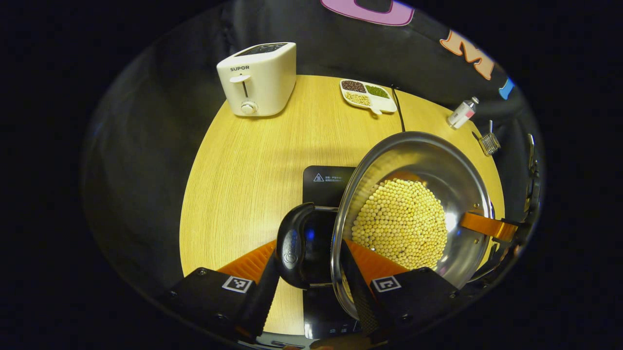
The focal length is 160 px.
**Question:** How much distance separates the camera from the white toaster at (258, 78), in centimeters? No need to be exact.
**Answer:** 20

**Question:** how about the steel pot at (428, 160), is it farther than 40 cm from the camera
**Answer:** Nope

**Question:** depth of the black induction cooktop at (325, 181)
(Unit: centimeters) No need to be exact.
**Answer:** 20

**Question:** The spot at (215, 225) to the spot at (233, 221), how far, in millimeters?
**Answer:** 36

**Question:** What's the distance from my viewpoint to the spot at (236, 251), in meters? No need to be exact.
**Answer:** 0.20

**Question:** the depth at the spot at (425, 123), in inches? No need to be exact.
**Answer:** 14

